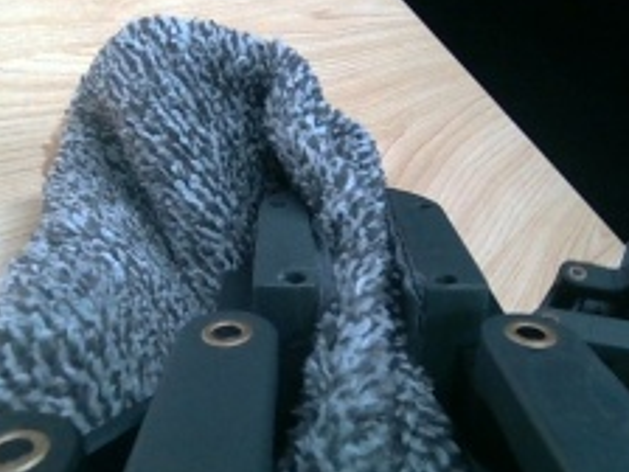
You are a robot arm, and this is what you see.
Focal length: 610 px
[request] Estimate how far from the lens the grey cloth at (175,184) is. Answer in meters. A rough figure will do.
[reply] 0.12 meters.
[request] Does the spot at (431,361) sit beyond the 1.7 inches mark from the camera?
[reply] Yes.
